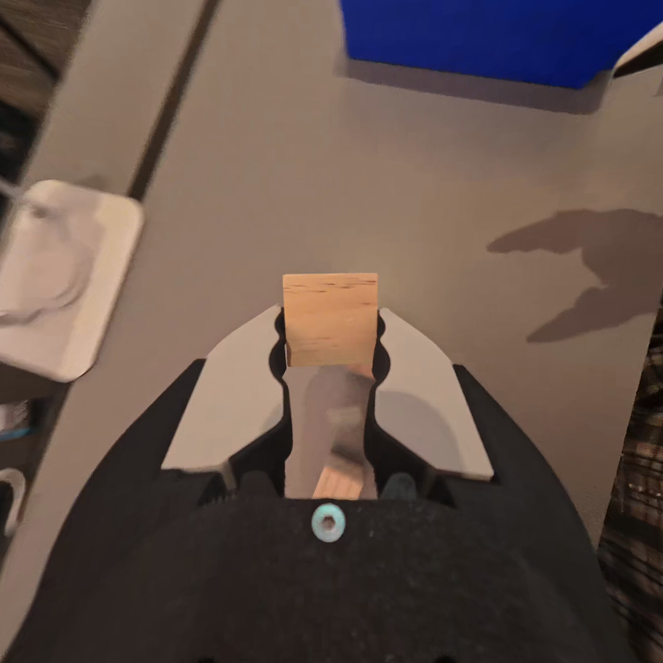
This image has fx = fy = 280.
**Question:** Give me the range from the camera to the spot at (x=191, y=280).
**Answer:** roughly 32.8 cm

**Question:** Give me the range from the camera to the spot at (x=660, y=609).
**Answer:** roughly 28.8 cm

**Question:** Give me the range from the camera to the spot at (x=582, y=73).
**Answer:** roughly 28.3 cm

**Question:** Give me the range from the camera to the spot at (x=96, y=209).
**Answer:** roughly 34.6 cm

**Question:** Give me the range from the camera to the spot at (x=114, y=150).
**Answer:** roughly 35.6 cm

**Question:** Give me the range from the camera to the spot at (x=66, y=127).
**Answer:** roughly 36.8 cm

